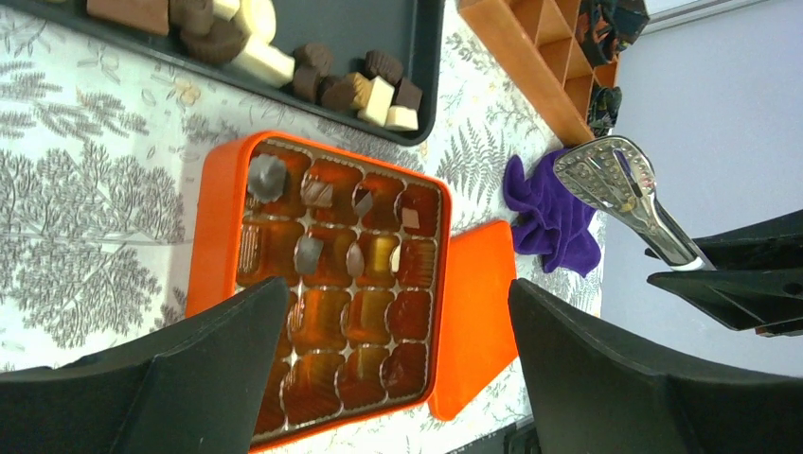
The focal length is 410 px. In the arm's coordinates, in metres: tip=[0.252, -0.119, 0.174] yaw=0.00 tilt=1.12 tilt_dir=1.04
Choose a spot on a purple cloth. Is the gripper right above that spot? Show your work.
Purple cloth: at (550, 229)
Going straight down, the gripper lands at: (217, 262)
Gap right in the image ~ 0.421 m
Gap up in the image ~ 0.028 m
Image right, in the arm's axes = (cos(yaw), sin(yaw)) = (cos(0.00), sin(0.00)) = (1.000, 0.000)
Image up, in the arm's axes = (-sin(yaw), cos(yaw)) = (0.000, 1.000)
Move = gap right * image right + gap up * image up = 0.421 * (1.000, 0.000) + 0.028 * (0.000, 1.000) = (0.421, 0.028) m
New position = tip + move = (0.252, -0.119) + (0.421, 0.028) = (0.673, -0.091) m
Distance to move = sqrt(0.421**2 + 0.028**2) = 0.422 m
Lined up (within 0.02 m)? 0.422 >= 0.02, so no
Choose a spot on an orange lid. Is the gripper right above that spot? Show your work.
Orange lid: at (477, 350)
Going straight down, the gripper lands at: (217, 262)
Gap right in the image ~ 0.294 m
Gap up in the image ~ -0.114 m
Image right, in the arm's axes = (cos(yaw), sin(yaw)) = (cos(0.00), sin(0.00)) = (1.000, 0.000)
Image up, in the arm's axes = (-sin(yaw), cos(yaw)) = (0.000, 1.000)
Move = gap right * image right + gap up * image up = 0.294 * (1.000, 0.000) + (-0.114) * (0.000, 1.000) = (0.294, -0.114) m
New position = tip + move = (0.252, -0.119) + (0.294, -0.114) = (0.546, -0.233) m
Distance to move = sqrt(0.294**2 + (-0.114)**2) = 0.315 m
Lined up (within 0.02 m)? 0.315 >= 0.02, so no
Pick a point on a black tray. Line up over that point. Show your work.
Black tray: at (358, 26)
Going straight down, the gripper lands at: (217, 262)
Gap right in the image ~ 0.110 m
Gap up in the image ~ 0.195 m
Image right, in the arm's axes = (cos(yaw), sin(yaw)) = (cos(0.00), sin(0.00)) = (1.000, 0.000)
Image up, in the arm's axes = (-sin(yaw), cos(yaw)) = (0.000, 1.000)
Move = gap right * image right + gap up * image up = 0.110 * (1.000, 0.000) + 0.195 * (0.000, 1.000) = (0.110, 0.195) m
New position = tip + move = (0.252, -0.119) + (0.110, 0.195) = (0.362, 0.076) m
Distance to move = sqrt(0.110**2 + 0.195**2) = 0.224 m
Lined up before moving (within 0.02 m)? 0.224 >= 0.02, so no
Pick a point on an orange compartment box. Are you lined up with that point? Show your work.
Orange compartment box: at (352, 373)
Going straight down, the gripper lands at: (217, 262)
Gap right in the image ~ 0.089 m
Gap up in the image ~ -0.085 m
Image right, in the arm's axes = (cos(yaw), sin(yaw)) = (cos(0.00), sin(0.00)) = (1.000, 0.000)
Image up, in the arm's axes = (-sin(yaw), cos(yaw)) = (0.000, 1.000)
Move = gap right * image right + gap up * image up = 0.089 * (1.000, 0.000) + (-0.085) * (0.000, 1.000) = (0.089, -0.085) m
New position = tip + move = (0.252, -0.119) + (0.089, -0.085) = (0.341, -0.204) m
Distance to move = sqrt(0.089**2 + (-0.085)**2) = 0.123 m
Lined up (within 0.02 m)? 0.123 >= 0.02, so no
